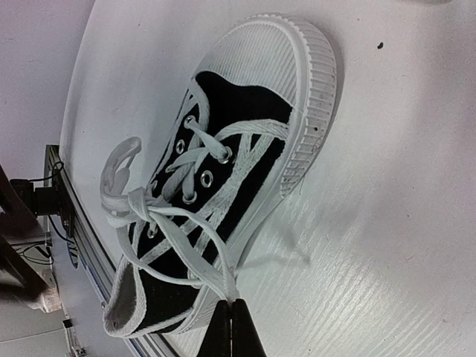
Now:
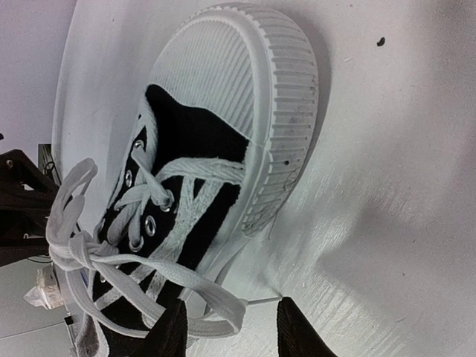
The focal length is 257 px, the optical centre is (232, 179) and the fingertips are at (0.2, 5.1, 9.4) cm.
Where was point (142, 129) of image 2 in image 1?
[194, 107]
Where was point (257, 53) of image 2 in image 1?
[298, 48]
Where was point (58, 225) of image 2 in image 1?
[110, 187]
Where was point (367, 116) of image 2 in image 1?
[372, 98]
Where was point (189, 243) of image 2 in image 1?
[243, 188]
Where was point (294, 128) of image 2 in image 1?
[322, 103]
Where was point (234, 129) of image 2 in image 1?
[283, 98]
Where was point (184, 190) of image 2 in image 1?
[243, 144]
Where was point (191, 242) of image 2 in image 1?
[244, 188]
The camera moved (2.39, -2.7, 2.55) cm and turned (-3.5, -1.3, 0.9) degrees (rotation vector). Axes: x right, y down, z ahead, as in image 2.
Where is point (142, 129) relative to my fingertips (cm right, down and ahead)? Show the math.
Match in image 1: (194, 107)
Lens distortion: small
Corrected for the turn = (194, 107) rotated by (3.5, 1.3, -0.9) degrees = (198, 91)
Disparity in x = 198 − 142 = 56 px
Pixels from centre = 198 − 232 = -34 px
Depth = (focal length × move right − pixels from centre × move ahead) / disparity = (257 × 2.39 − (-34) × 2.55) / 56 = (614.23 − (-86.7)) / 56 = 700.93 / 56 = 12.5 cm
Right of the camera ≈ -4.6 cm
Down from the camera ≈ -2.5 cm
From the fingertips = (right, down, depth) − fingertips = (-4.6, -2.5, 12.5) − (0.2, 5.1, 9.4) = (-4.8, -7.6, 3.1) cm
Would the fingertips close on that exact spot? no
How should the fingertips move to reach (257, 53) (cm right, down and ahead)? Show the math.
Match in image 1: (298, 48)
Lens distortion: too large to triangulate
Depth by eye ≈ 7.5 cm
Right of the camera ≈ 0.8 cm
Down from the camera ≈ -4.0 cm
From the fingertips = (right, down, depth) − fingertips = (0.8, -4.0, 7.5) − (0.2, 5.1, 9.4) = (0.6, -9.1, -1.9) cm
Would the fingertips close on that exact spot? no
